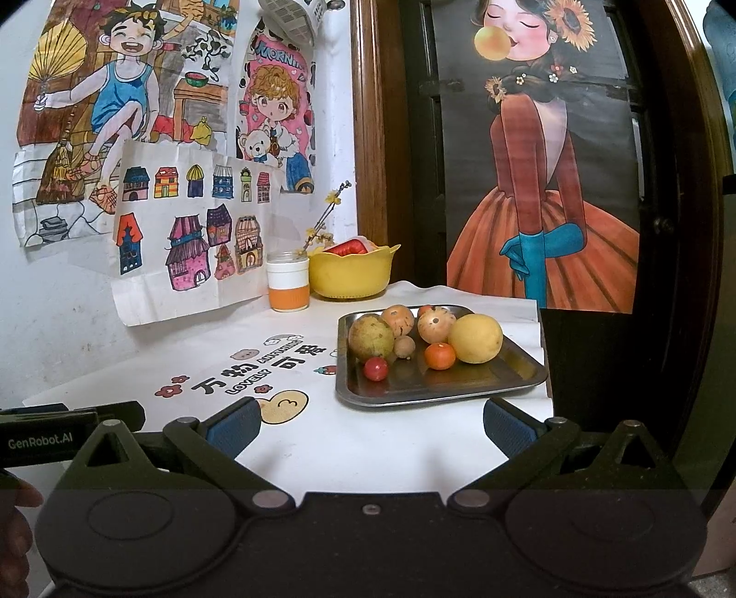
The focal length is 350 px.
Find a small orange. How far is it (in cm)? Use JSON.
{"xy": [438, 356], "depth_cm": 36.2}
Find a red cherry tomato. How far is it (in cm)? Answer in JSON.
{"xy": [376, 366], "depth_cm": 34.5}
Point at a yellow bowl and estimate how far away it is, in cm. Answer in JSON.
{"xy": [359, 275], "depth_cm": 67.0}
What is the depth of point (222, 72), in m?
0.460
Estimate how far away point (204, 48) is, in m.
0.401
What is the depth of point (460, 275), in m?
1.010
